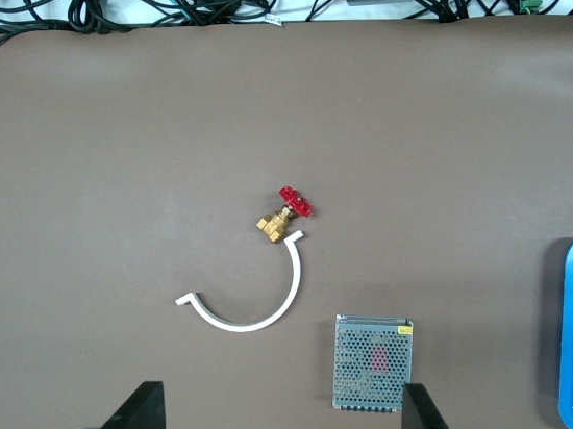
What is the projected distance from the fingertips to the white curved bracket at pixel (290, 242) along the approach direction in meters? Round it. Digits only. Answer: 0.39
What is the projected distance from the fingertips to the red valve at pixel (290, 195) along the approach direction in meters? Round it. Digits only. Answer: 0.38
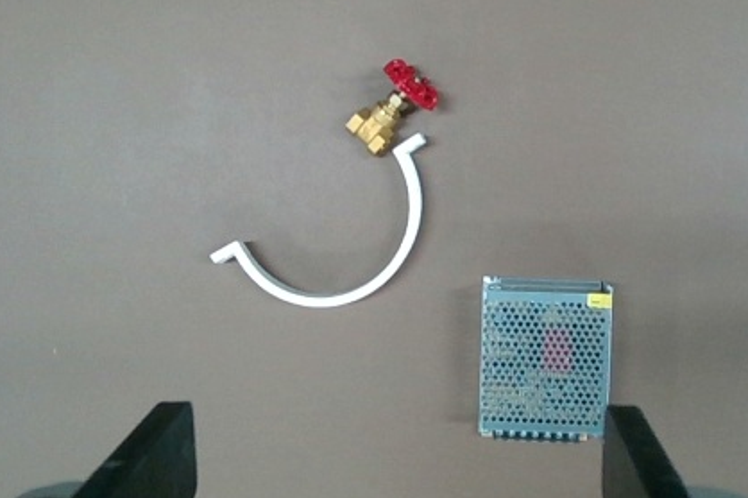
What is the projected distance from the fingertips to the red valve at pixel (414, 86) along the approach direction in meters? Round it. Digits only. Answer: 0.39
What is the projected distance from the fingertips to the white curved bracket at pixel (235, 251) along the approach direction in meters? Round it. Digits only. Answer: 0.40
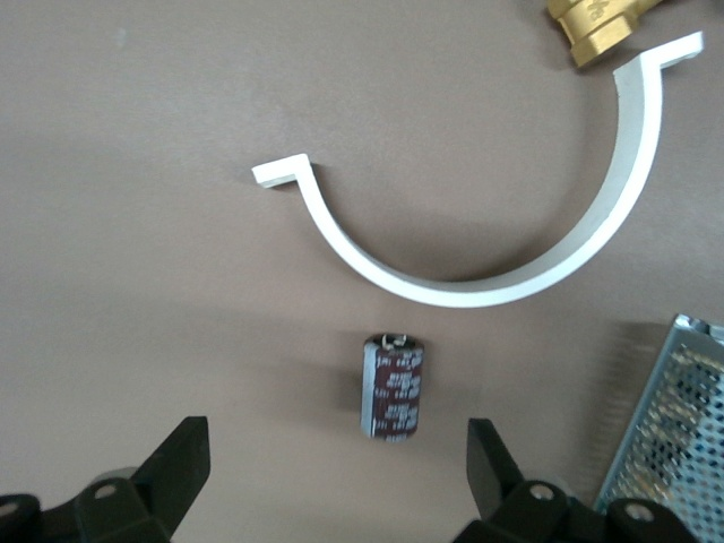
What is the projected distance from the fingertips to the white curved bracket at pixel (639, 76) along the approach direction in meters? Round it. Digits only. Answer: 0.03
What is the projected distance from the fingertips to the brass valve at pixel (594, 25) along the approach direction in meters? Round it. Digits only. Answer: 0.03
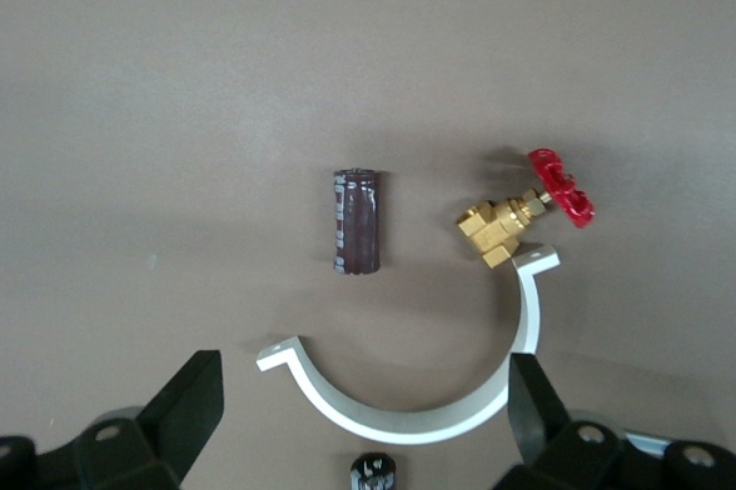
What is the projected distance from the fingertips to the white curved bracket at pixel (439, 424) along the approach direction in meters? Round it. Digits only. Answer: 0.14
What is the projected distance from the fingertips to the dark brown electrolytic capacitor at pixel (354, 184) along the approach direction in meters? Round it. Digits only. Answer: 0.13
